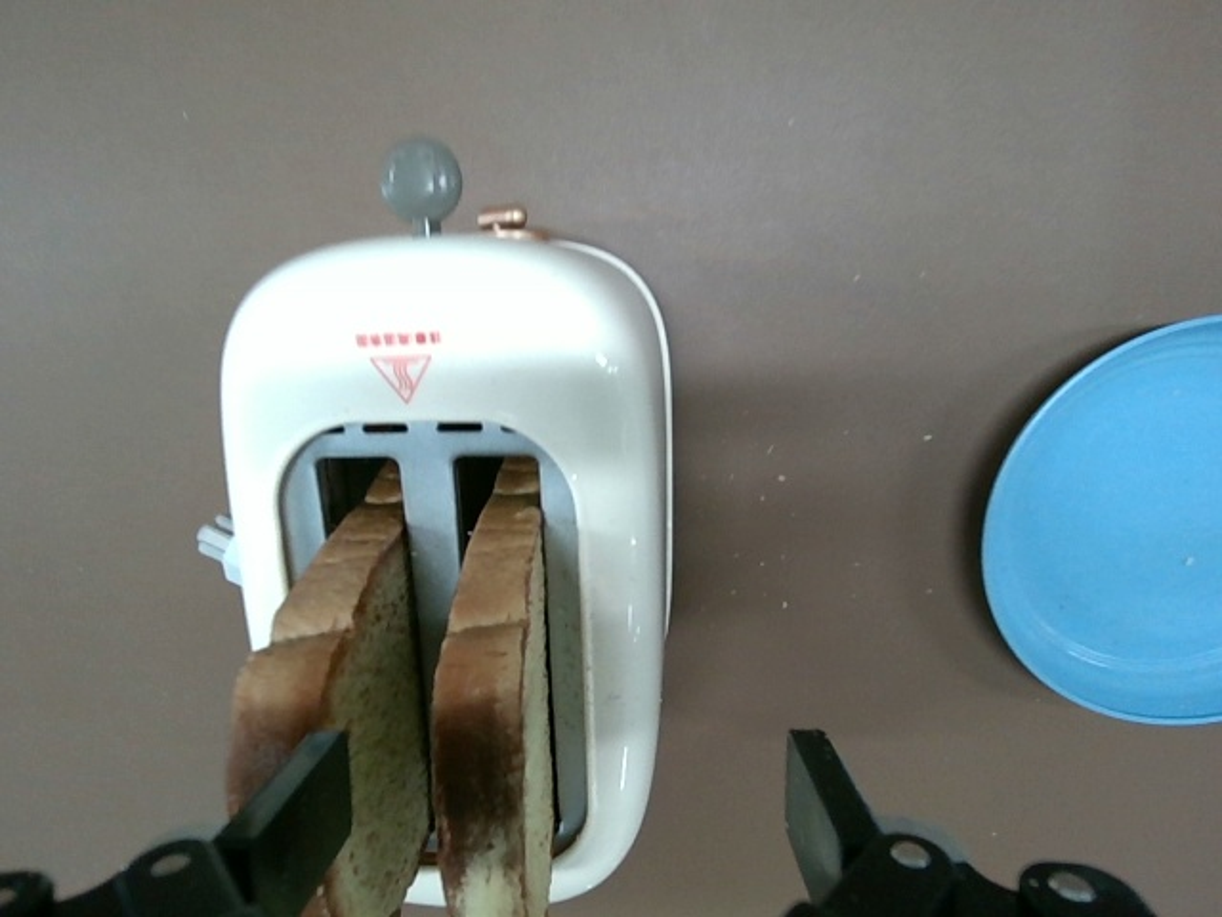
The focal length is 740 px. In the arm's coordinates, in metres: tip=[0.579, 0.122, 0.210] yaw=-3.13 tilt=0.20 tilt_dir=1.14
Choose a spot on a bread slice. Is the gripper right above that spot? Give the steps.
Bread slice: pixel (493, 807)
Where the gripper would land: (598, 625)
Offset right in the picture ≈ -0.014 m
Offset up in the picture ≈ -0.005 m
Picture right, in the arm's axes = (cos(yaw), sin(yaw)) = (cos(-3.13), sin(-3.13)) = (-1.000, -0.012)
Picture up, in the arm's axes = (-sin(yaw), cos(yaw)) = (0.012, -1.000)
Move = offset right × picture right + offset up × picture up = -0.014 × (-1.000, -0.012) + (-0.005) × (0.012, -1.000) = (0.014, 0.005) m
Goal = tip + move = (0.579, 0.122) + (0.014, 0.005) = (0.593, 0.127) m
Distance to move = √(0.014² + 0.005²) = 0.015 m
Lined up (within 0.02 m)? 0.015 < 0.02, so yes
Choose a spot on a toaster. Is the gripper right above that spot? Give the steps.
Toaster: pixel (443, 354)
Where the gripper would land: (598, 625)
Offset right in the picture ≈ -0.040 m
Offset up in the picture ≈ 0.080 m
Picture right, in the arm's axes = (cos(yaw), sin(yaw)) = (cos(-3.13), sin(-3.13)) = (-1.000, -0.012)
Picture up, in the arm's axes = (-sin(yaw), cos(yaw)) = (0.012, -1.000)
Move = offset right × picture right + offset up × picture up = -0.040 × (-1.000, -0.012) + 0.080 × (0.012, -1.000) = (0.041, -0.080) m
Goal = tip + move = (0.579, 0.122) + (0.041, -0.080) = (0.620, 0.042) m
Distance to move = √(0.041² + (-0.080)²) = 0.090 m
Lined up (within 0.02 m)? 0.090 ≥ 0.02, so no
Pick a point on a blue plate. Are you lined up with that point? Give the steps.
Blue plate: pixel (1104, 505)
Where the gripper would land: (598, 625)
Offset right in the picture ≈ 0.228 m
Offset up in the picture ≈ -0.014 m (as if seen from straight overhead; perspective puts the point's pixel above the landing spot)
Picture right, in the arm's axes = (cos(yaw), sin(yaw)) = (cos(-3.13), sin(-3.13)) = (-1.000, -0.012)
Picture up, in the arm's axes = (-sin(yaw), cos(yaw)) = (0.012, -1.000)
Move = offset right × picture right + offset up × picture up = 0.228 × (-1.000, -0.012) + (-0.014) × (0.012, -1.000) = (-0.228, 0.011) m
Goal = tip + move = (0.579, 0.122) + (-0.228, 0.011) = (0.351, 0.133) m
Distance to move = √((-0.228)² + 0.011²) = 0.228 m
Lined up (within 0.02 m)? 0.228 ≥ 0.02, so no
